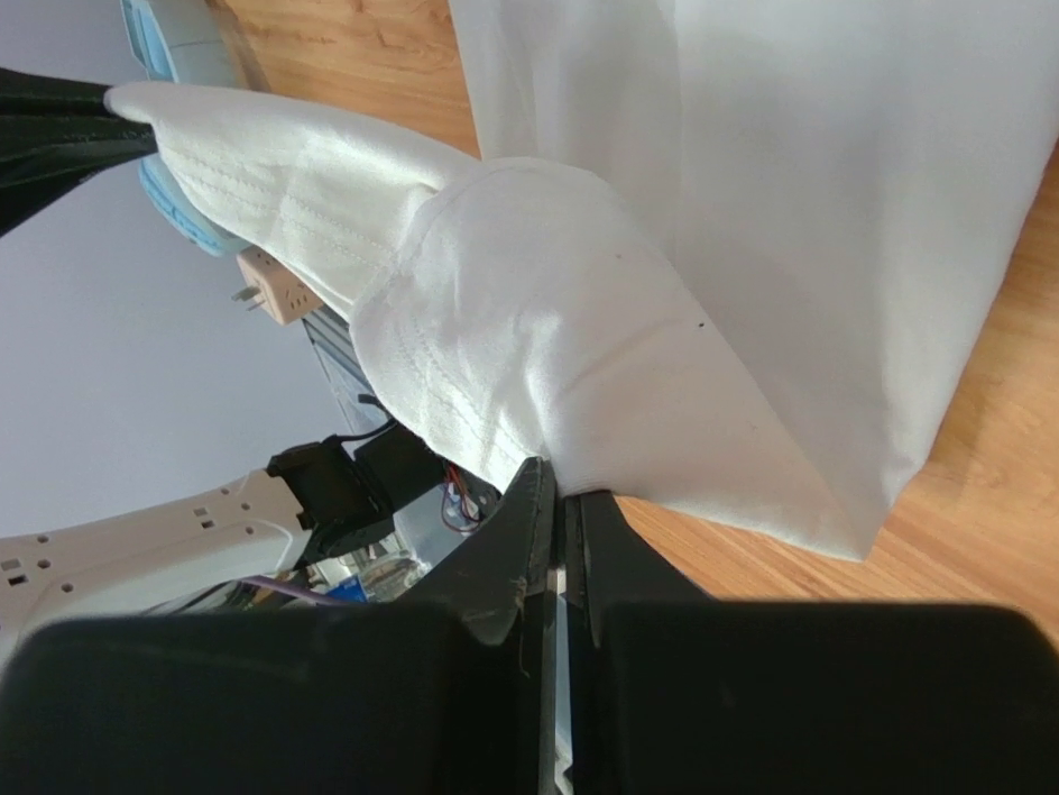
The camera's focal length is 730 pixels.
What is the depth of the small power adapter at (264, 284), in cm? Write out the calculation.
Actual size ≈ 6.6 cm
Edge pixels: (240, 269), (307, 313)
Size in the image = √((307 - 240)² + (313 - 269)²) = 80 px
Depth = focal length × actual size / size in the image = 730 × 6.6 / 80 = 60.2 cm
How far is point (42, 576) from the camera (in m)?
0.391
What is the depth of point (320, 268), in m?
0.209
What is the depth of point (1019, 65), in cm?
14.6
